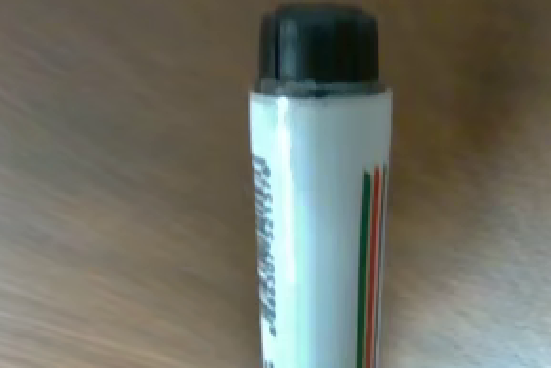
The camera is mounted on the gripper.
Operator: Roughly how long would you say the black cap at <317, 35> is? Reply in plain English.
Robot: The longest visible dimension of the black cap at <317, 35> is 1.3 cm.
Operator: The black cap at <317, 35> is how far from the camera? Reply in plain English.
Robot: The camera's distance to the black cap at <317, 35> comes out to 6.8 cm.
